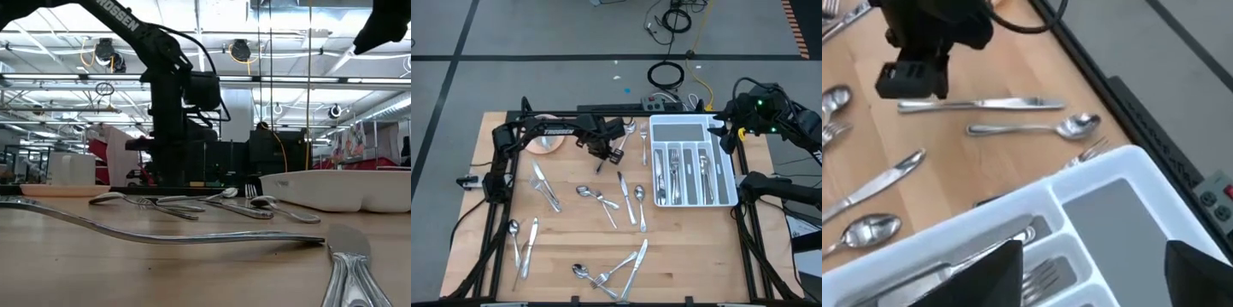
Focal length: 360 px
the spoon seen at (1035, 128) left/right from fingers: 0.043 m to the left
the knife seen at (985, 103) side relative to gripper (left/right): left
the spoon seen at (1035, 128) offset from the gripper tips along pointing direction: 0.398 m
